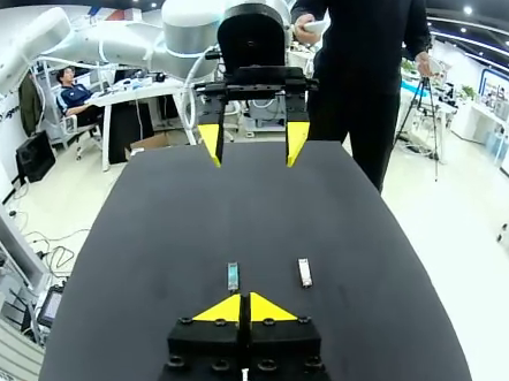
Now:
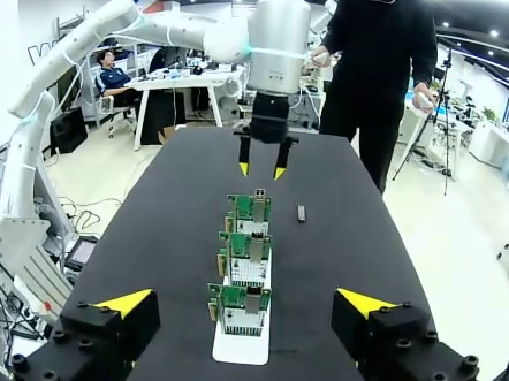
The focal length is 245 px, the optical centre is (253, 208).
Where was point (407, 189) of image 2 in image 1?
[395, 179]
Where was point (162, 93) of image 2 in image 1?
[126, 106]
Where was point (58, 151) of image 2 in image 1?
[27, 180]
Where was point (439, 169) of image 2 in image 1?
[425, 154]
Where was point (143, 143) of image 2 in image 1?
[111, 162]
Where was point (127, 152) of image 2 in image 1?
[96, 174]
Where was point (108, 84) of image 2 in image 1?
[70, 103]
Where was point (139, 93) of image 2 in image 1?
[101, 109]
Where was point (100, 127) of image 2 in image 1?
[68, 148]
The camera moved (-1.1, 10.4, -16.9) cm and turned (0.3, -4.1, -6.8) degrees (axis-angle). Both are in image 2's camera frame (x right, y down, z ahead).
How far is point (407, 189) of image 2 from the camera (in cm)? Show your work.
In image 1: (395, 179)
Lens distortion: too large to triangulate
Estimated depth ≈ 204.6 cm
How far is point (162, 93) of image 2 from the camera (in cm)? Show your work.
In image 1: (126, 106)
Lens distortion: too large to triangulate
Estimated depth ≈ 223.7 cm
